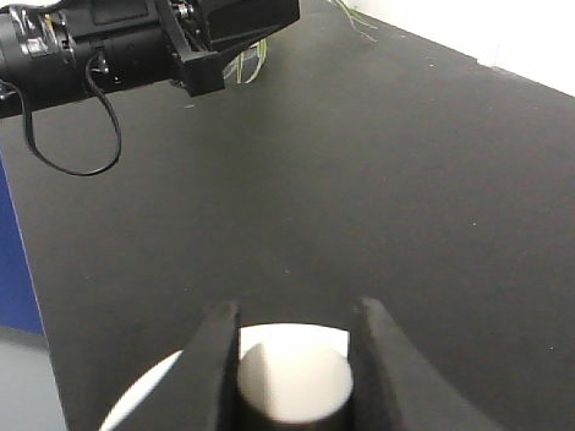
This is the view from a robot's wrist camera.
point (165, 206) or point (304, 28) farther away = point (304, 28)
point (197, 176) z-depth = 68.9 centimeters
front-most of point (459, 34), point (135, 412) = point (135, 412)
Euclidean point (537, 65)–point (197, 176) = 57.0 centimeters
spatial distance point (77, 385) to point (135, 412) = 38.6 centimeters
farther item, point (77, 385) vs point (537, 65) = point (537, 65)
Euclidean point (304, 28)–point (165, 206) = 67.1 centimeters
